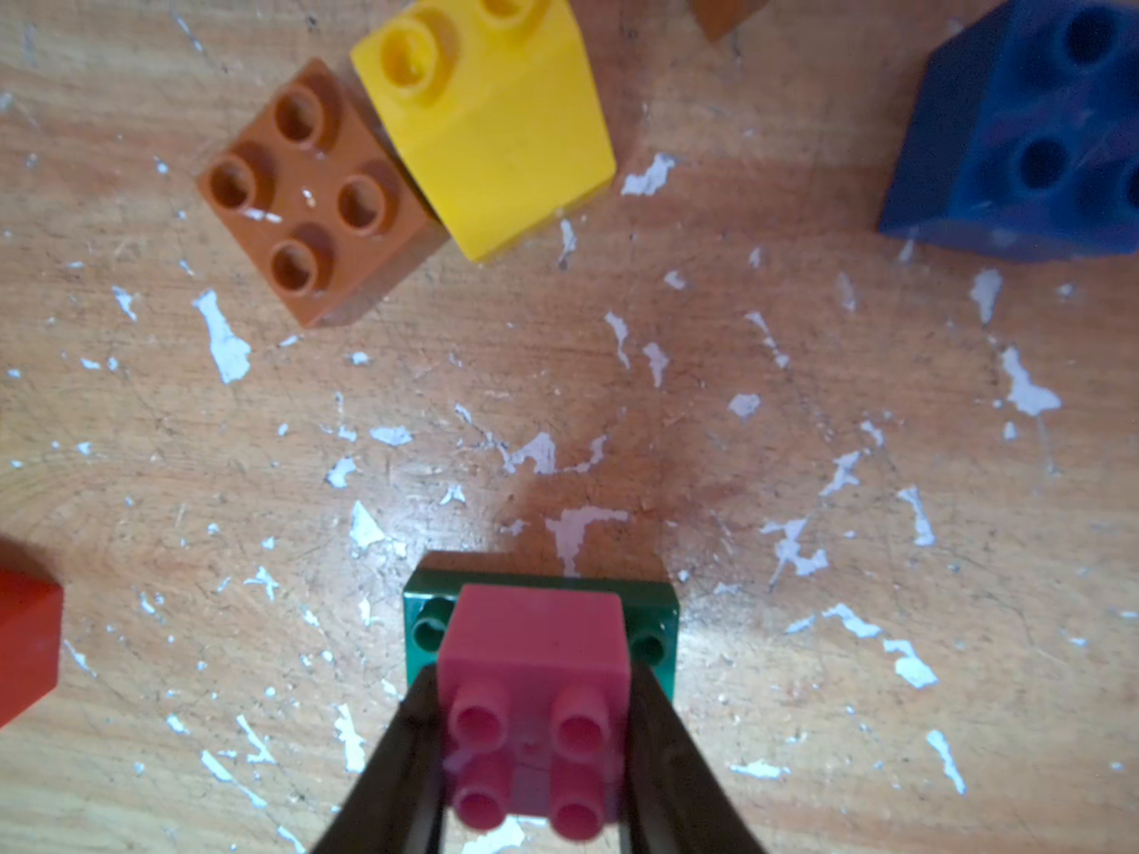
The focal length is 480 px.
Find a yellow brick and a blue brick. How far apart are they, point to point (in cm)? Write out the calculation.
Yellow brick: at (474, 72), depth ≈ 7.3 cm
Blue brick: at (1039, 170), depth ≈ 7.9 cm
Offset across the image ≈ 9.4 cm
Depth offset = 7.9 - 7.3 = 0.6 cm
Straight-line distance = √(offset across the image² + depth offset²) = √(9.4² + 0.6²) = 9.4 cm
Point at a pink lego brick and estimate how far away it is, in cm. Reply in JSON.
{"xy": [536, 647], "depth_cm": 7.4}
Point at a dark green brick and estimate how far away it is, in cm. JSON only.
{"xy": [431, 591], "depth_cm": 11.0}
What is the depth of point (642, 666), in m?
0.079
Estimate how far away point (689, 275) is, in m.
0.102
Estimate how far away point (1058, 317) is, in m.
0.099
